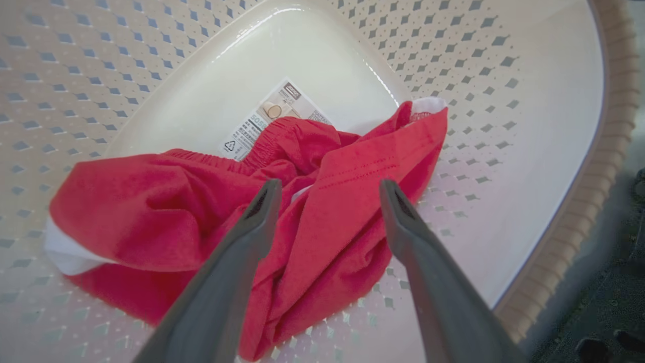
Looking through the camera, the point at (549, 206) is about 11 cm away.
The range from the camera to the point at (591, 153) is 11 cm.
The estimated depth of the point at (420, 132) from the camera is 15 cm.
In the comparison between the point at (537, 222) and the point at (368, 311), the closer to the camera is the point at (537, 222).
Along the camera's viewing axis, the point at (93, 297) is 12 cm out.
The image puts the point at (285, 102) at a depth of 21 cm.
